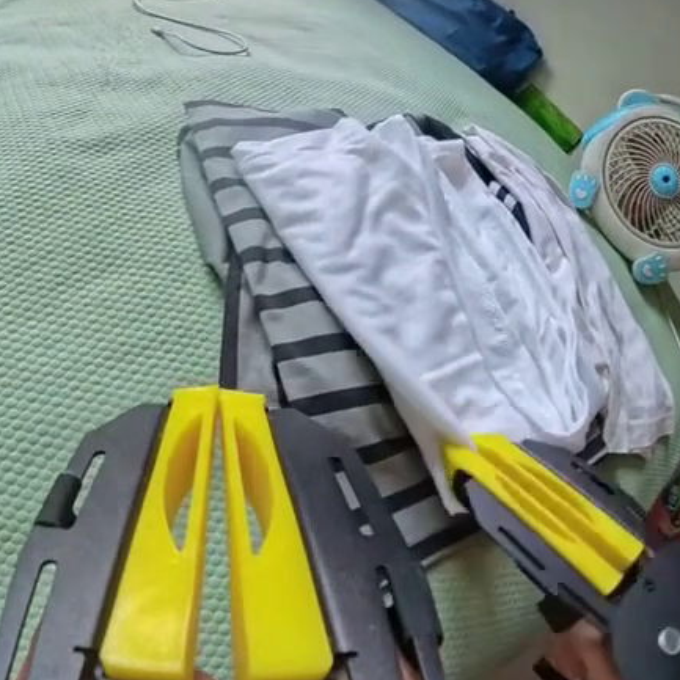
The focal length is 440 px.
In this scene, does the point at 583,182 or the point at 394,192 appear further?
the point at 583,182

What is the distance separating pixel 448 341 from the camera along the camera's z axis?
1.129 ft

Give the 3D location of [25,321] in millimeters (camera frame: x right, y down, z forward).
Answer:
(-219, -21, 261)

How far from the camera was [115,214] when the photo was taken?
34.5cm

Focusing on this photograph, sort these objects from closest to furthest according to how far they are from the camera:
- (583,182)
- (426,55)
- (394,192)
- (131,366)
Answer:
1. (131,366)
2. (394,192)
3. (583,182)
4. (426,55)

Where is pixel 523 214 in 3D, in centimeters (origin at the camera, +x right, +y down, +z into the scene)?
(21.2, -14.4, 48.8)

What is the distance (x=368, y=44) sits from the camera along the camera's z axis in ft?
2.987

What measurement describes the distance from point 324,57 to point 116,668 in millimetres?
901

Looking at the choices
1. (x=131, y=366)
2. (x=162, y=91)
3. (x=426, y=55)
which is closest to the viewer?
(x=131, y=366)

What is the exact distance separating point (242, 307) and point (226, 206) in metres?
0.095

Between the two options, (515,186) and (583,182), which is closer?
(515,186)

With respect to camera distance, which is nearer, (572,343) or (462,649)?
(462,649)

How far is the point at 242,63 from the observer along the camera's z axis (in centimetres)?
59.4

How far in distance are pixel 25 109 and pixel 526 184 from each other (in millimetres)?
574

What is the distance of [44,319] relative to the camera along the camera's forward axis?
269 mm

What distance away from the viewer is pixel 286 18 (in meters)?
0.829

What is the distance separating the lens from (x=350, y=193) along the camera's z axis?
36.4cm

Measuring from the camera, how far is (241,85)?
549 mm

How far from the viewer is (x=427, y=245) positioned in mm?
376

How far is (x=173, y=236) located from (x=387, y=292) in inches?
7.21

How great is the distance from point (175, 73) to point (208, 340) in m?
0.422

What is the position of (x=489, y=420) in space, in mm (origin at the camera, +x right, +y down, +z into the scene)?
(112, 55, 321)

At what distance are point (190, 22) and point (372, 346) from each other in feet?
2.345
